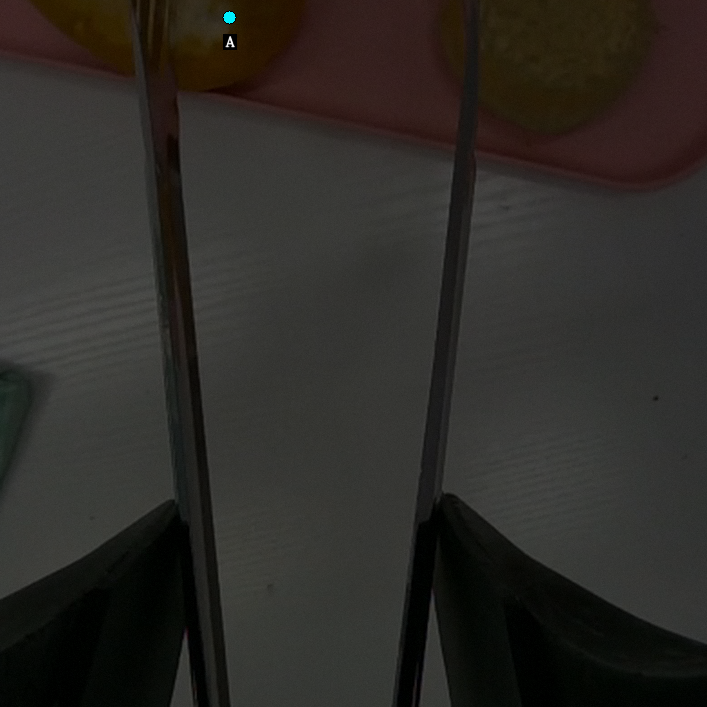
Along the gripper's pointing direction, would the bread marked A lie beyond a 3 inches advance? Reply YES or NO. YES
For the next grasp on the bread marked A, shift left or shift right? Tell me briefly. Easy: left.
